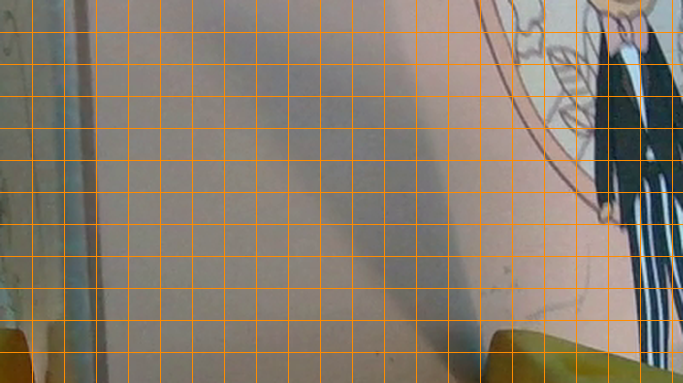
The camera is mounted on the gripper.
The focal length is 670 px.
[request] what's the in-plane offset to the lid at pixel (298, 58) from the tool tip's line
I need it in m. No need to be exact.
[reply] Right 0.01 m and up 0.04 m.
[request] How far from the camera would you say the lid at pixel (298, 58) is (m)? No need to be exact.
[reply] About 0.09 m.
